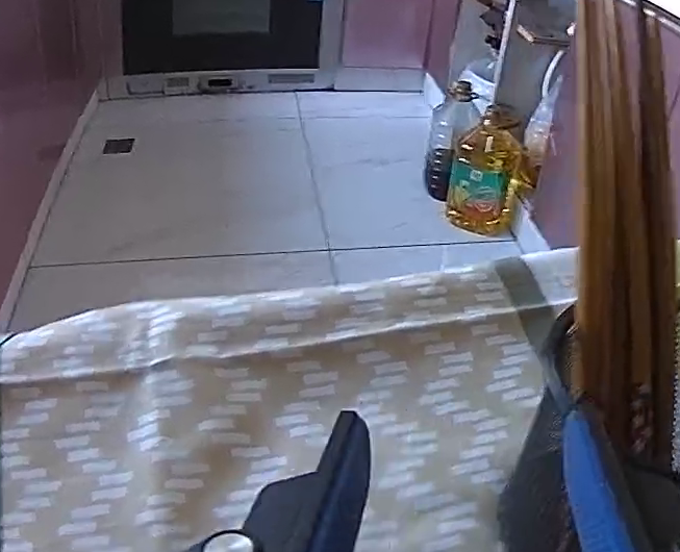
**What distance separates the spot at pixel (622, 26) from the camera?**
~204 mm

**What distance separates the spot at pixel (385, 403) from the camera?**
~294 mm

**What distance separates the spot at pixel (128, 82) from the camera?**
~2231 mm

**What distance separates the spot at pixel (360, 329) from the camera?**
~315 mm

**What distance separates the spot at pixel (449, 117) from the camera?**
~1717 mm

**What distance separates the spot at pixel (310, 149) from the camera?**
~2018 mm

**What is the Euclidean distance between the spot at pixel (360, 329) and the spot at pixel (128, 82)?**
~2207 mm

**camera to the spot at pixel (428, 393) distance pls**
~299 mm

